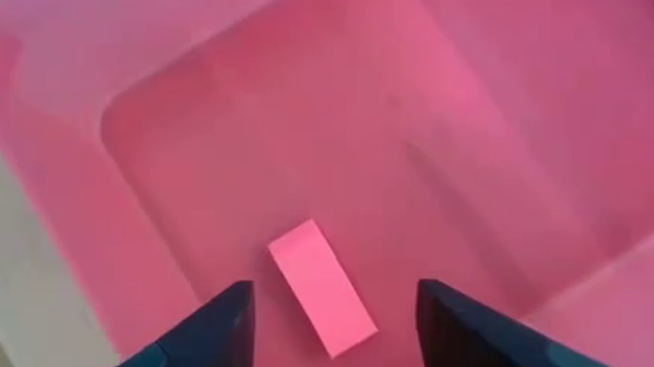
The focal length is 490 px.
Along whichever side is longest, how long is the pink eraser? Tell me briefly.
Maybe 5.0 cm.

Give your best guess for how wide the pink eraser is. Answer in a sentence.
I'd say 2.0 cm.

